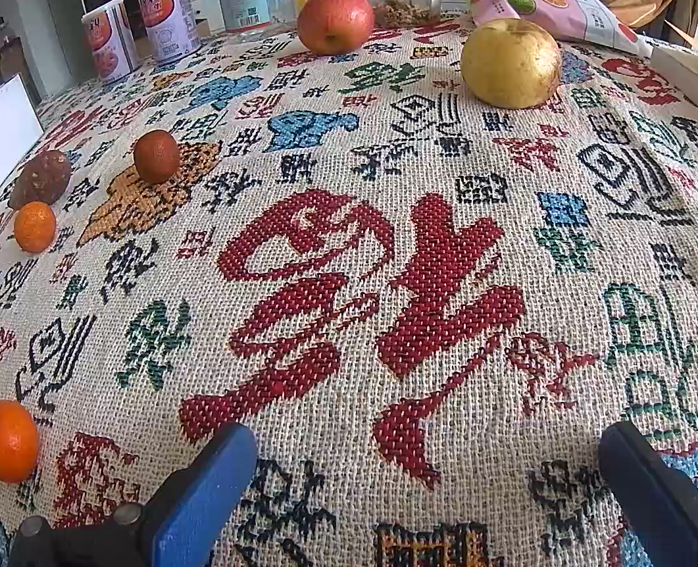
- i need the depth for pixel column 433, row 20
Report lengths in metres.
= 0.373
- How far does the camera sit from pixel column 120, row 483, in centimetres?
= 11.1
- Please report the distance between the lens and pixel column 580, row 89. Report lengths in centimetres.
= 23.3
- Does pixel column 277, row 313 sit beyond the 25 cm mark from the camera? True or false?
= false
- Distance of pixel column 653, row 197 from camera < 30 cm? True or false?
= true
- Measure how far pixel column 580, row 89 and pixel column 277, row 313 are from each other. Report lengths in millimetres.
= 257
